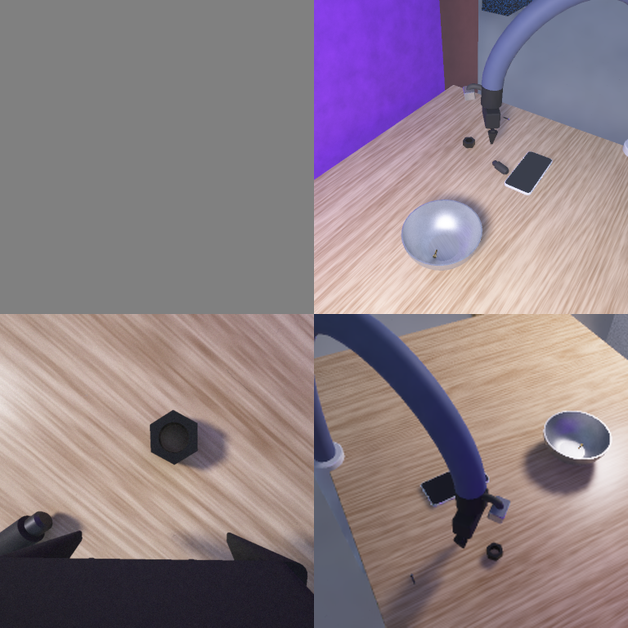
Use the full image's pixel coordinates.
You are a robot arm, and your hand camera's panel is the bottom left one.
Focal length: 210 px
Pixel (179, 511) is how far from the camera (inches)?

I'd say 6.5 in.

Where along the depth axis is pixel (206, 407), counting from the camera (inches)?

Somewhere near 6.0 in.

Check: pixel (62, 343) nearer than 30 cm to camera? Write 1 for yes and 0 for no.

1

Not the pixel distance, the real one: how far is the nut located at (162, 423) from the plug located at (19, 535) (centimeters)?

Looks like 12.8 cm.

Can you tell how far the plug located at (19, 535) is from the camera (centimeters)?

The plug located at (19, 535) sits about 15.5 cm away.

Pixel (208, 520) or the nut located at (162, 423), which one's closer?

Closer: the nut located at (162, 423)

